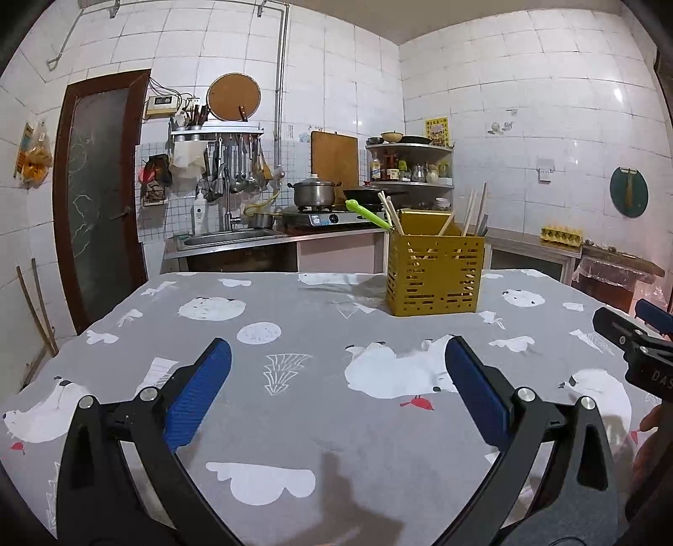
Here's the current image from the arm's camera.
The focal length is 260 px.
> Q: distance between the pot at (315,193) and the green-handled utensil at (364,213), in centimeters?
~110.5 centimeters
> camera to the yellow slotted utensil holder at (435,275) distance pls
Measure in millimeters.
~387 millimeters
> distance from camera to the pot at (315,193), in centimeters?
~143.9 centimeters
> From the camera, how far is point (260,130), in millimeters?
~1436 millimeters
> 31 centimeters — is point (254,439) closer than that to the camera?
yes
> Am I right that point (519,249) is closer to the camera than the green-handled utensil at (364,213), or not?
no
